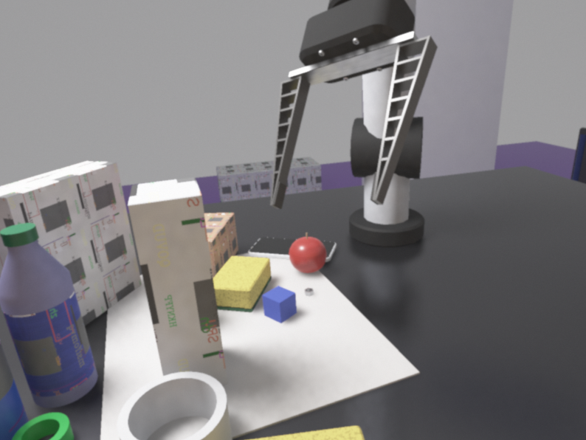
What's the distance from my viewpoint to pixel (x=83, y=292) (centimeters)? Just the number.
57.6

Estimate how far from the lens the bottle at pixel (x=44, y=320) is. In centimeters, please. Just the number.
41.5

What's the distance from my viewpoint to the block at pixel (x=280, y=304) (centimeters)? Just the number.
55.3

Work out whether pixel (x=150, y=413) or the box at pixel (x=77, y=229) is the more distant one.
box at pixel (x=77, y=229)

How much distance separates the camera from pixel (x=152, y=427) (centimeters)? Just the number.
40.4

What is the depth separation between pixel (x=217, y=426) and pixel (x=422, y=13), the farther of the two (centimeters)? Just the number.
186.9

